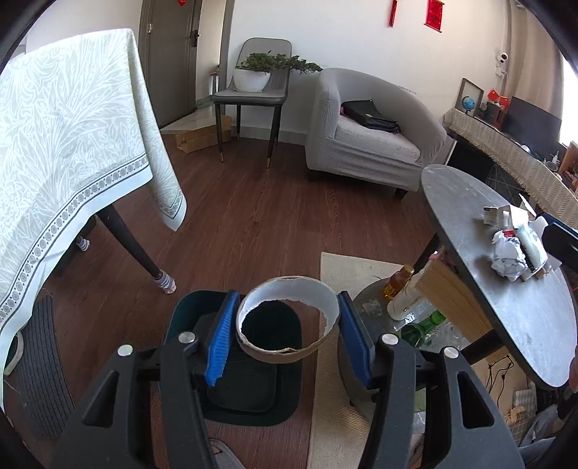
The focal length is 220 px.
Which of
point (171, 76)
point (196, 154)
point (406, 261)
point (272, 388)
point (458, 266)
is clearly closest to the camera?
point (458, 266)

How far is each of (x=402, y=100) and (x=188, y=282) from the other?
1.514 m

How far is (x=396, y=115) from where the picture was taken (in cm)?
111.1

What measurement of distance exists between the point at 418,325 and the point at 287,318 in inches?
11.00

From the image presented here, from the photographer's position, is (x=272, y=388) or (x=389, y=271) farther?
(x=389, y=271)

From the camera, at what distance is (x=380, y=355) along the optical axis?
7.0cm

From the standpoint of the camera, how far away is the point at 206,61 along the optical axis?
6.472 feet

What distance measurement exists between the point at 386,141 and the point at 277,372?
108.3 centimetres

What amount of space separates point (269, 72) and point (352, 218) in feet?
3.165

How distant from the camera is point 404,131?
3.575ft

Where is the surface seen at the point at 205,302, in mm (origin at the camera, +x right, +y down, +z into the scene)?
(-154, 120, 388)

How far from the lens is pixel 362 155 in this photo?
100.1 cm

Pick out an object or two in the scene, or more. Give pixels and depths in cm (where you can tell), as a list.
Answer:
- round grey table (506, 288)
- beige rug (346, 274): 79.5 cm
- armchair (368, 133): 95.8 cm
- cloth-covered table (72, 152)
- dark bin (235, 364): 51.9 cm
- wooden floor (252, 216): 96.4 cm

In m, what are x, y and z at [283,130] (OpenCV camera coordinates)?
(-0.032, -0.832, 1.549)

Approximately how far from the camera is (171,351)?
6.4cm

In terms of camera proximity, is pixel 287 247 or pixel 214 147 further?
pixel 214 147

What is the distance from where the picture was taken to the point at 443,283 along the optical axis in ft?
0.975

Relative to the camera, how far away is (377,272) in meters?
0.815
